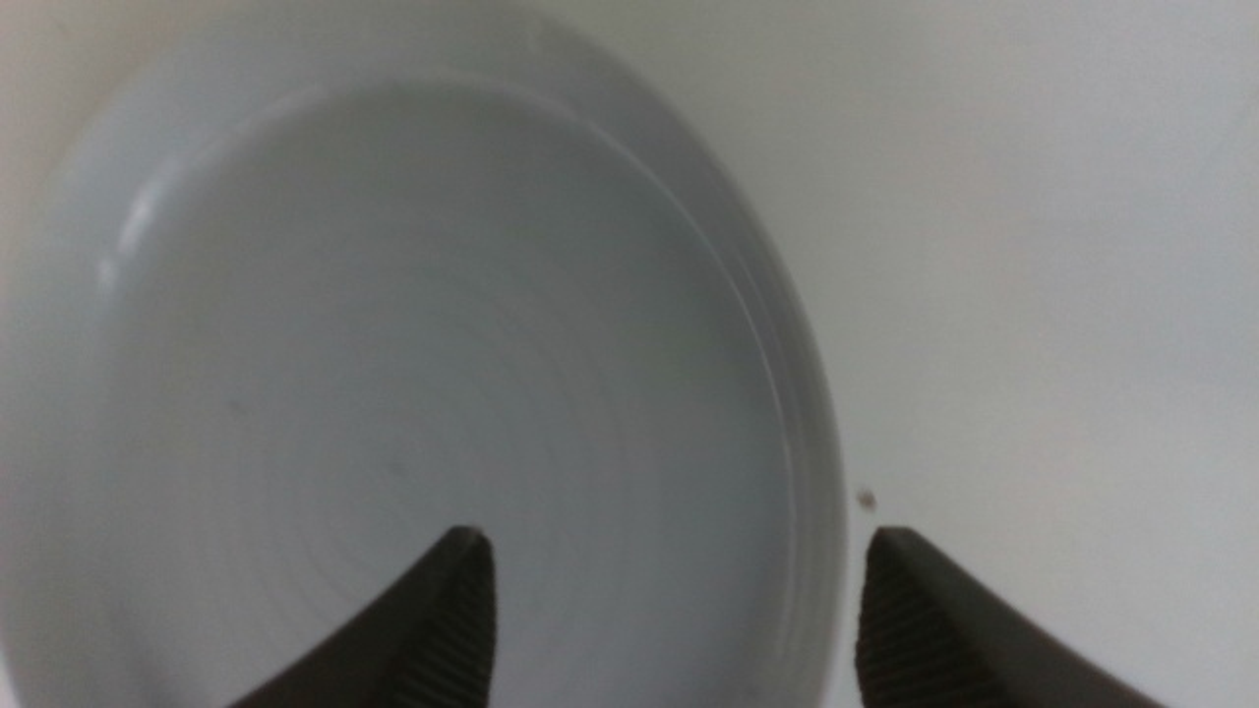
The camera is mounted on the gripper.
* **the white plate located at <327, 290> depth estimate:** 18.3 cm.
